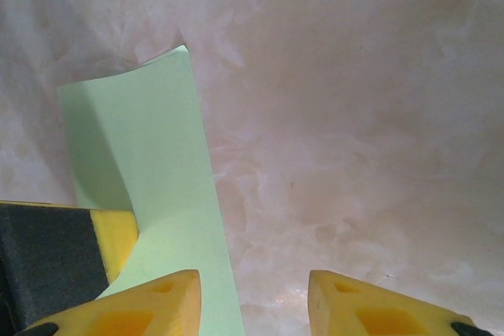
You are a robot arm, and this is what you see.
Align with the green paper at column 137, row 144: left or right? left
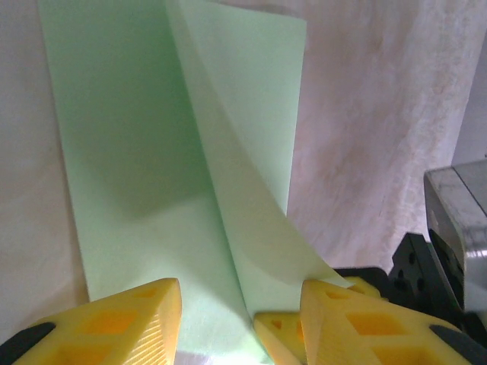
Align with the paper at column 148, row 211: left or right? left
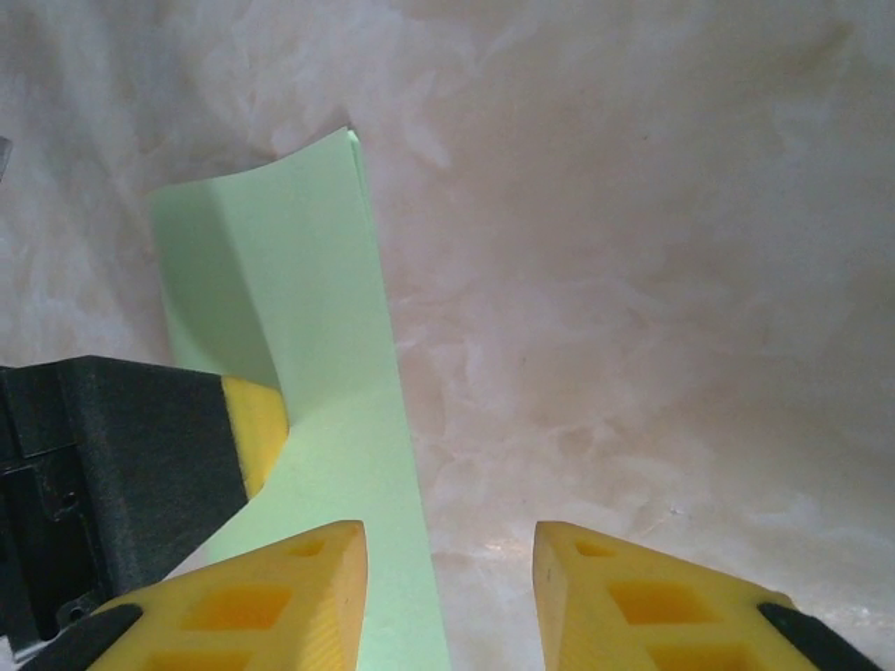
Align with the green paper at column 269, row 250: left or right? left
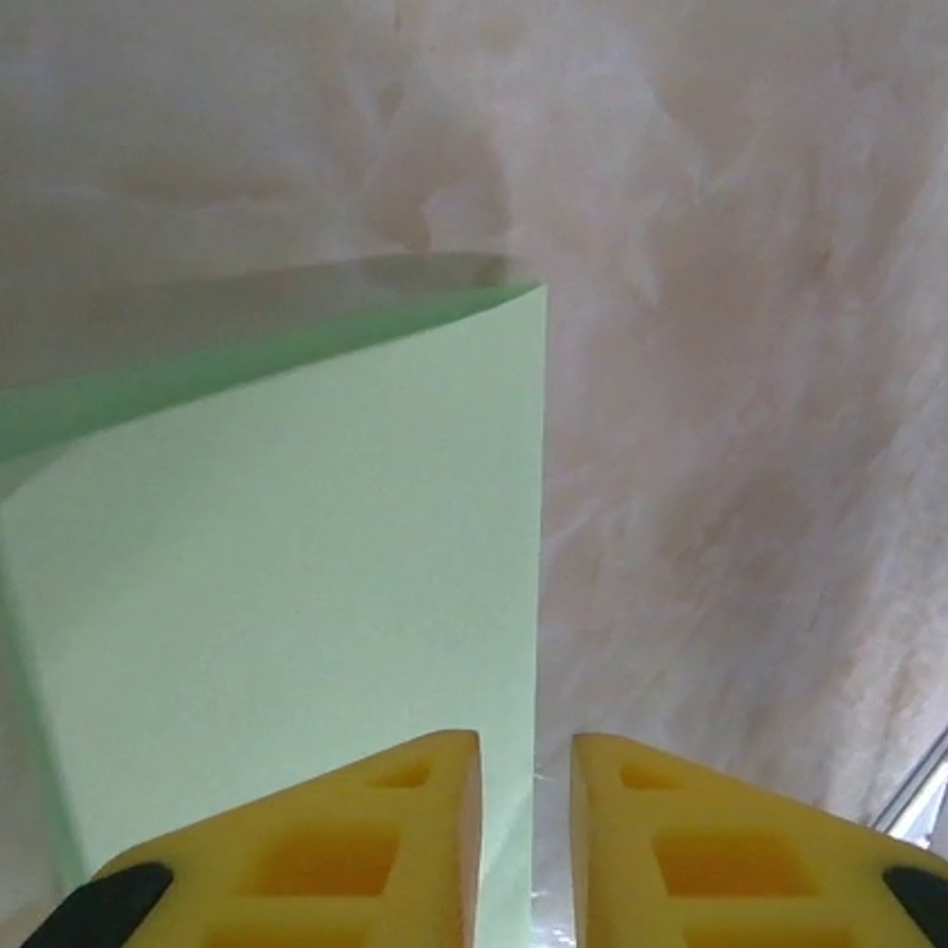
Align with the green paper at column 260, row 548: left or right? left
